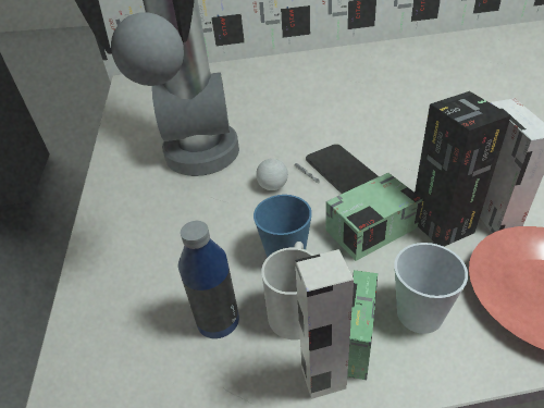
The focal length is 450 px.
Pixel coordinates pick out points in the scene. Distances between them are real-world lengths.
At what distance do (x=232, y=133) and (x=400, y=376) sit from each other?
1.735 ft

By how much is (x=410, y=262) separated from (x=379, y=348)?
0.11 m

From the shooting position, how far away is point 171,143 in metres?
0.86

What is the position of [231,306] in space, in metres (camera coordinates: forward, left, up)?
(0.559, 0.050, -0.125)

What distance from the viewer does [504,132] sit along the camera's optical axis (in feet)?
1.82

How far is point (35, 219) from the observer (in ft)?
5.72

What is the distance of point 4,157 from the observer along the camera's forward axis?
1673 millimetres

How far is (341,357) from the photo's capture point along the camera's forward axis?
0.47m

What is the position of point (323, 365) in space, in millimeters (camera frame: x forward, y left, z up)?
(470, -53, -165)

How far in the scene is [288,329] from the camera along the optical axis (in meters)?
0.56

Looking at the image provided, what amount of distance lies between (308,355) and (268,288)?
0.09 metres

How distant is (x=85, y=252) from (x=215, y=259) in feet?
1.00

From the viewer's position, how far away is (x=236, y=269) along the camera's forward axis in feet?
2.17

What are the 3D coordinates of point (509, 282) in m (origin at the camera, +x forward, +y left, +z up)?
(0.603, -0.318, -0.105)

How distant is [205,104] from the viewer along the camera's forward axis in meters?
0.76

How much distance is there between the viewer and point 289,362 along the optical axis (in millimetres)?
548

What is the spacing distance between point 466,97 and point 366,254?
25.2 centimetres
